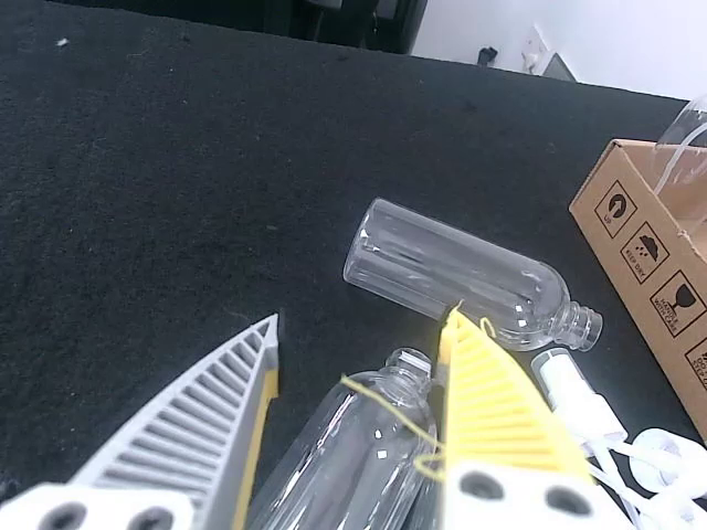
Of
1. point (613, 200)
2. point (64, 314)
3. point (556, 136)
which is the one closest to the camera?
point (64, 314)

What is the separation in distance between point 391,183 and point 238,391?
230mm

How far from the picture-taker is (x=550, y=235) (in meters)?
0.307

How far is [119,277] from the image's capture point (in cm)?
23.3

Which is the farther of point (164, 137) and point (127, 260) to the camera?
point (164, 137)

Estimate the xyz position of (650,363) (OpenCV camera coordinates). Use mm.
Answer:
(155, 52, 253)

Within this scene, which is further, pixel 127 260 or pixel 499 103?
pixel 499 103

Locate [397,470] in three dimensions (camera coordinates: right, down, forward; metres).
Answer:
(0.020, 0.072, 0.172)

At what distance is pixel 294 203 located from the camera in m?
0.287

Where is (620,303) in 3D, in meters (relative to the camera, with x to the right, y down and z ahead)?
(0.155, 0.024, 0.279)

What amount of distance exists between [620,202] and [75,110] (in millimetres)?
327

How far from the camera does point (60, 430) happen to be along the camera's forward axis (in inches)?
7.23

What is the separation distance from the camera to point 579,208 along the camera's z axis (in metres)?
0.317

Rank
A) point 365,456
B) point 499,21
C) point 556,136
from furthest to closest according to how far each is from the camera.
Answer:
point 499,21, point 556,136, point 365,456

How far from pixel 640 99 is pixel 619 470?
374 millimetres

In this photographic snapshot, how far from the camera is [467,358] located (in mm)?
121

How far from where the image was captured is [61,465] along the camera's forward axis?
0.175m

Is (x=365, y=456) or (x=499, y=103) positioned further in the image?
(x=499, y=103)

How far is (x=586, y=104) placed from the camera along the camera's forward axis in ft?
1.420

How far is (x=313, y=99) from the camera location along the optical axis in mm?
366

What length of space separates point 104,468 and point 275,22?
78.4 cm

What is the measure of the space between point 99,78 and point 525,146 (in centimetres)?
30.2

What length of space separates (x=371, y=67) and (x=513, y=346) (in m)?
0.275
